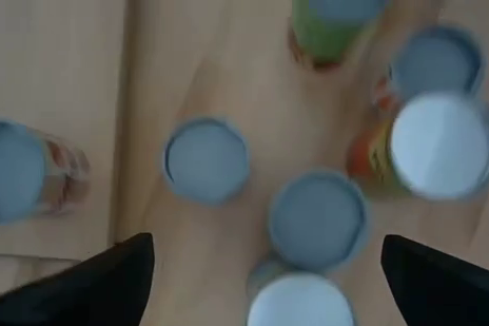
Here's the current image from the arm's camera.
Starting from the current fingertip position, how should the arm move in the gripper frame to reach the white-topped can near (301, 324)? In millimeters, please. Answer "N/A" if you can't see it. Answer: 25 right, 92 down and 73 forward
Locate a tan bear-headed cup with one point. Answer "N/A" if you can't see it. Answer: N/A
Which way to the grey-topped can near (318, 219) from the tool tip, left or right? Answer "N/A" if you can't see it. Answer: right
